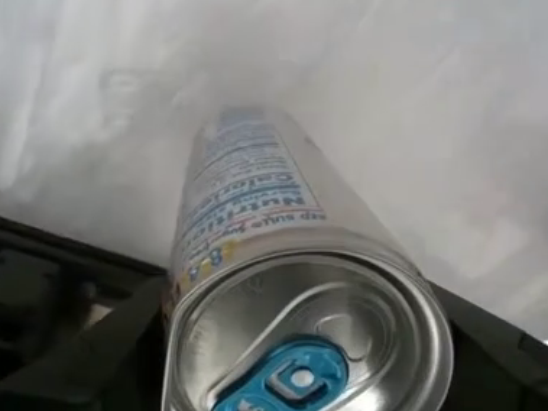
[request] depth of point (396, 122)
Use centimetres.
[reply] Around 23.2cm.
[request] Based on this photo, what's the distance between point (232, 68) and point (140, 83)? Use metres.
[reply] roughly 0.041m
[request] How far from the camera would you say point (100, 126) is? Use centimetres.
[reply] Close to 20.7cm.
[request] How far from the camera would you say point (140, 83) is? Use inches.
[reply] It's 8.0in away.
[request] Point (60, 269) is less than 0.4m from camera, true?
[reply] Yes.
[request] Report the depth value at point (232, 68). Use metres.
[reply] I'd say 0.209m.
